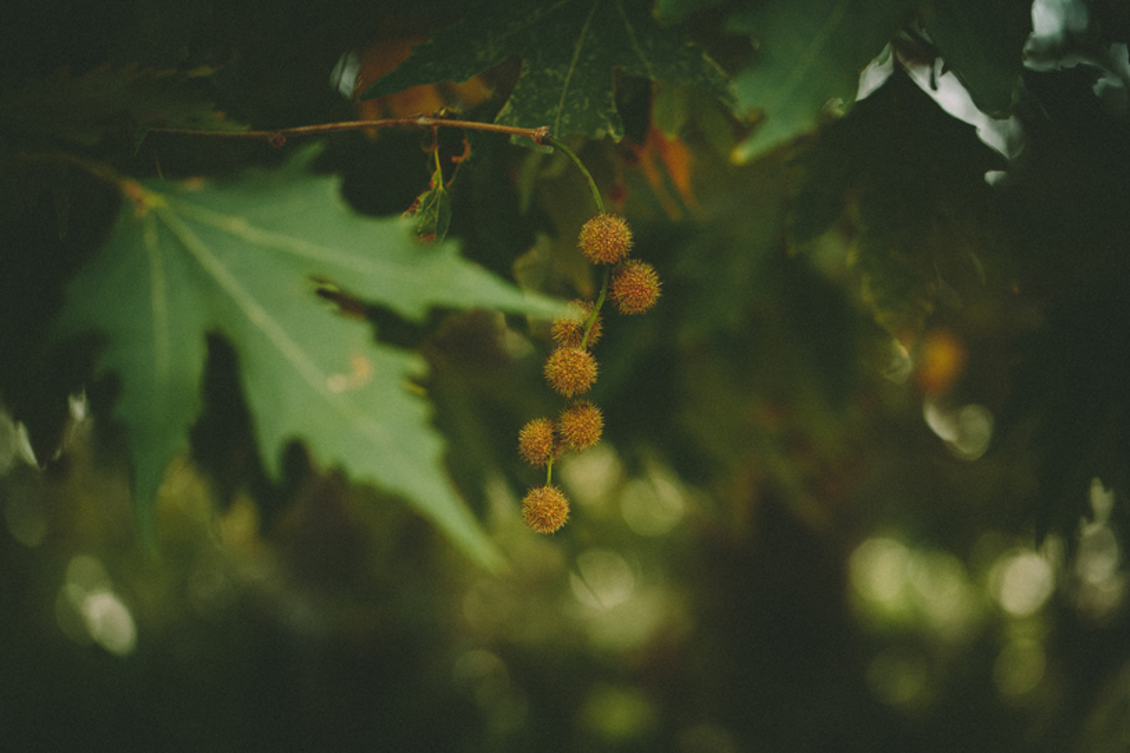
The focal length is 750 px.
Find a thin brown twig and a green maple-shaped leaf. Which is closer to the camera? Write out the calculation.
Thin brown twig: pixel (344, 126), depth ≈ 32.2 cm
Green maple-shaped leaf: pixel (279, 327), depth ≈ 26.5 cm
Compare the depths: 26.5 < 32.2
Closer: green maple-shaped leaf
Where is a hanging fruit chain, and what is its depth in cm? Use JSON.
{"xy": [579, 361], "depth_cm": 31.0}
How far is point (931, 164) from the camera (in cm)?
41.1
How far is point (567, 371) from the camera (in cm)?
31.0
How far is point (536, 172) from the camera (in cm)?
42.8
